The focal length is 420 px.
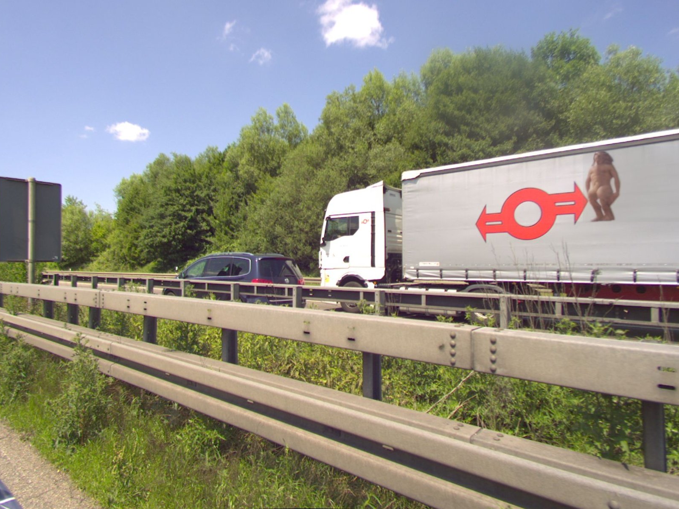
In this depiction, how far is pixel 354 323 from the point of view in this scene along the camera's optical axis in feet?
35.2

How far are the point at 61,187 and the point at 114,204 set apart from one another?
194 feet

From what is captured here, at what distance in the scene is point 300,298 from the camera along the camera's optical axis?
18.4ft

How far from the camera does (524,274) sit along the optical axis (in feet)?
12.4

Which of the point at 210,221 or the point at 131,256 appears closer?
the point at 210,221

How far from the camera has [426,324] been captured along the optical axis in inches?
420

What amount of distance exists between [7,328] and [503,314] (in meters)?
6.54

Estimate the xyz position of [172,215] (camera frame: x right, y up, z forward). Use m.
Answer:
(-16.74, 3.83, 41.42)

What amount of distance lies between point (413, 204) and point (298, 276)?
15.1ft

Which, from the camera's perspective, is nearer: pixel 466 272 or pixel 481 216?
pixel 481 216

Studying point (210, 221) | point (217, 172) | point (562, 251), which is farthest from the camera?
point (217, 172)

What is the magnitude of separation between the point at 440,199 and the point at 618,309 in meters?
9.22

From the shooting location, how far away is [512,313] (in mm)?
3971

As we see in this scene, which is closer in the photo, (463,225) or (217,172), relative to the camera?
(463,225)

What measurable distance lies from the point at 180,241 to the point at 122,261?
13132 mm

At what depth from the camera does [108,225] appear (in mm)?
64431

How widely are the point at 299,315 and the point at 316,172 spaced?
22.9 m

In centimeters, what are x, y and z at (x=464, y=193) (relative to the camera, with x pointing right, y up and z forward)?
(381, 182, 1335)

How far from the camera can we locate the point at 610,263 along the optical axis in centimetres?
897

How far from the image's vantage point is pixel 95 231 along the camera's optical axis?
58.7 meters

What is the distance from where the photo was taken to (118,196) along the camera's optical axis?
63.9m

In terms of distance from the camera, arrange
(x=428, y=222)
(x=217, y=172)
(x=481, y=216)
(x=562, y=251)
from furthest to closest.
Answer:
(x=217, y=172), (x=428, y=222), (x=481, y=216), (x=562, y=251)

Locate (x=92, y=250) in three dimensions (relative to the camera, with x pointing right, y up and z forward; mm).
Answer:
(-34899, 587, 57539)
